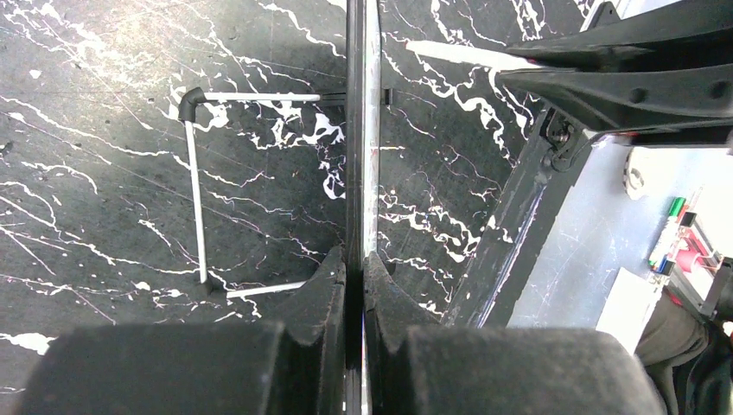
Q: The surface at column 137, row 220 from the surface at column 605, row 236, distance? Use a full sentence.
A: The real-world distance between the surface at column 137, row 220 and the surface at column 605, row 236 is approximately 65.1cm.
Q: does the surface at column 316, row 262 exceed 18cm in distance from the camera
A: yes
Q: Which sits further from the lens, the surface at column 605, row 236 or the surface at column 634, row 27? Use a full sentence.
A: In terms of distance to the camera, between the surface at column 634, row 27 and the surface at column 605, row 236 the larger belongs to the surface at column 605, row 236.
Q: Give me the depth of the surface at column 257, row 20. Use a full sentence.
A: The distance from the camera to the surface at column 257, row 20 is 26.9cm.
Q: Compare the surface at column 595, row 113 with the surface at column 281, row 181: which one is closer to the camera? Use a full sentence.
A: Of the two, the surface at column 595, row 113 and the surface at column 281, row 181, the one nearest the camera is the surface at column 595, row 113.
Q: I want to know how far the surface at column 137, row 220 is from the camera. Use a full sentence.
A: The distance between the camera and the surface at column 137, row 220 comes out to 25.5cm.
Q: Estimate the true distance between the surface at column 257, row 20 and the surface at column 634, row 27. Use a full sentence.
A: The Euclidean distance from the surface at column 257, row 20 to the surface at column 634, row 27 measures 23.4cm.
